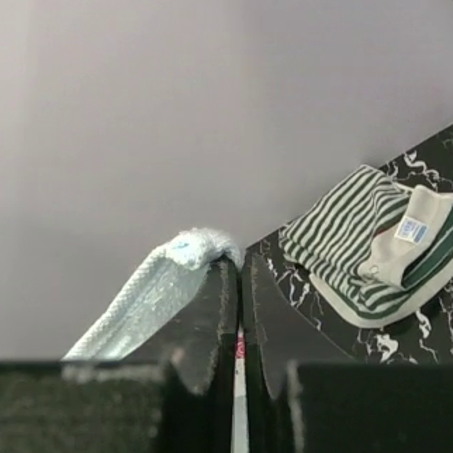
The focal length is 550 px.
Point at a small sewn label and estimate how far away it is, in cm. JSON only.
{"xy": [411, 231], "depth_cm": 74.4}
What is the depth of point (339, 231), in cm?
85.0
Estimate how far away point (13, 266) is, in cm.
104.6
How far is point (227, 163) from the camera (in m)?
0.940
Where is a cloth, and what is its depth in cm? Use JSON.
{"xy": [379, 245], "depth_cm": 75.4}
